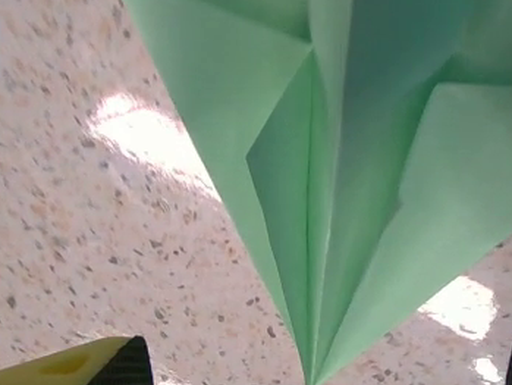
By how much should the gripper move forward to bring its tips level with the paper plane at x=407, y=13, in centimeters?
5.5 centimeters

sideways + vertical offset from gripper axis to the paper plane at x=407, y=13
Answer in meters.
Right: 0.017 meters, up: 0.044 meters

